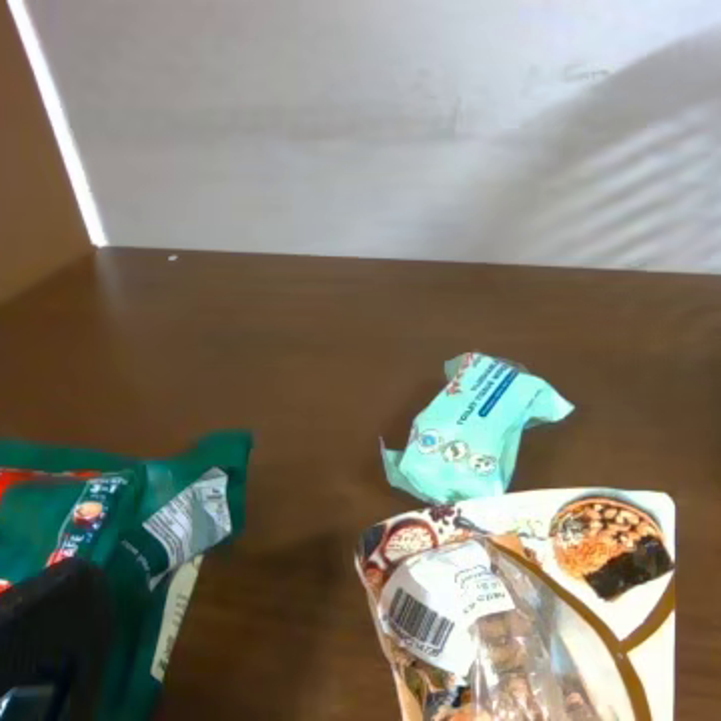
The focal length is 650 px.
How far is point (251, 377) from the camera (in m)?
0.475
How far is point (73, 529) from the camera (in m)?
0.228
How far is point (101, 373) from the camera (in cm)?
48.7
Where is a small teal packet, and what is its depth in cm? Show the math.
Location: (475, 429)
Opposite edges: (430, 405), (516, 467)
Apparent size = sqrt((516 - 430)**2 + (467 - 405)**2) = 106 px
Real size ~ 5.7 cm
Depth = focal length * real size / apparent size = 650 * 5.7 / 106 = 35.0 cm
